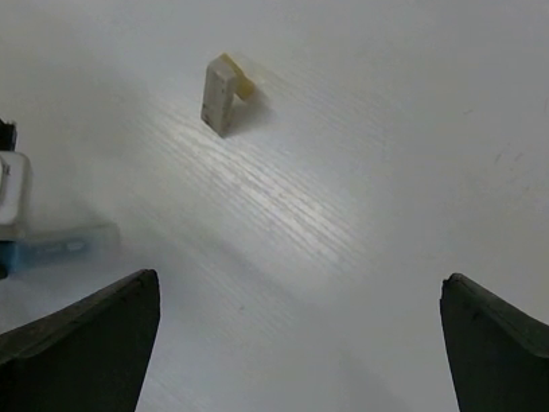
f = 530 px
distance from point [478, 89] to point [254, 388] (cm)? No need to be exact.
approximately 26 centimetres
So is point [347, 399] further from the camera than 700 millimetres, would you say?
no
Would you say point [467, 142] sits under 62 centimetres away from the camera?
yes
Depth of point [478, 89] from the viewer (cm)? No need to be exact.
approximately 36 centimetres
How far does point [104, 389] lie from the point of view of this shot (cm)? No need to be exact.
approximately 11 centimetres
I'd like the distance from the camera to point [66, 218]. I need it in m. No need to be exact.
approximately 0.42 metres
